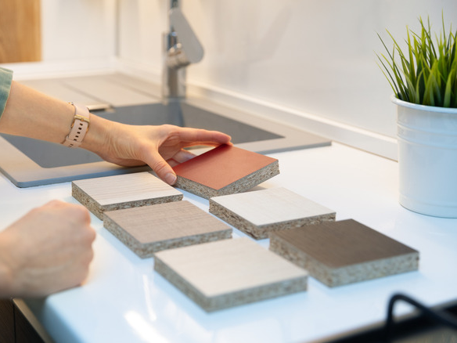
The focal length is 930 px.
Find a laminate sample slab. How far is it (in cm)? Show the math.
Position in the image: (343, 252)
Opposite edges: (270, 243), (417, 260)
Size in pixels = √((417 − 270)² + (260 − 243)²) = 148 px
Real size ≈ 14.2 cm
Distance = focal length × real size ÷ size in pixels = 930 × 14.2 ÷ 148 = 89.2 cm
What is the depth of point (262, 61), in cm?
147.7
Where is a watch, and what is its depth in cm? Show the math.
Position in the image: (77, 126)
Opposite edges: (72, 147), (84, 106)
Size in pixels = √((84 − 72)² + (147 − 106)²) = 43 px
Real size ≈ 5.4 cm
Distance = focal length × real size ÷ size in pixels = 930 × 5.4 ÷ 43 = 116.8 cm
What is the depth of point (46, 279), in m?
0.860
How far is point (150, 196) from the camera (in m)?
1.026
